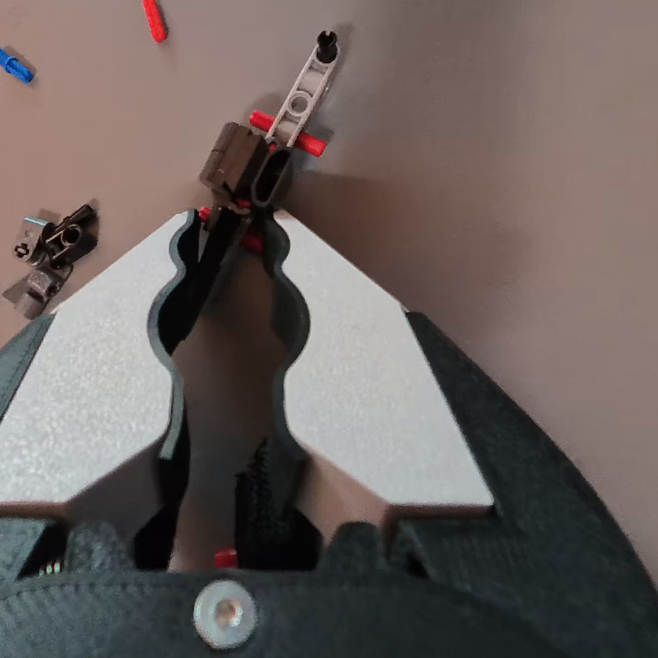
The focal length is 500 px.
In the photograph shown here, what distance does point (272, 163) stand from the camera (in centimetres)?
12.3

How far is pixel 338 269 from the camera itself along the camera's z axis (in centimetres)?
10.8

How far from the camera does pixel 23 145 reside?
0.480ft

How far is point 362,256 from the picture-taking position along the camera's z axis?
5.99 inches

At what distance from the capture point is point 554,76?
6.08 inches

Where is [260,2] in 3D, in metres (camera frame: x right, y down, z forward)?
(-0.023, -0.108, 0.150)

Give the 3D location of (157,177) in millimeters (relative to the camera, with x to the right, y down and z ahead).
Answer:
(-56, -50, 149)

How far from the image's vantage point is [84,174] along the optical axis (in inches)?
5.81

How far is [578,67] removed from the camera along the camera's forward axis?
0.155 metres

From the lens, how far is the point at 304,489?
0.246 feet

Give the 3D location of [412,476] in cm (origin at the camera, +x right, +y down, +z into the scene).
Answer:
(0.9, 1.8, 7.3)

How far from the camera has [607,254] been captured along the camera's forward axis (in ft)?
0.508
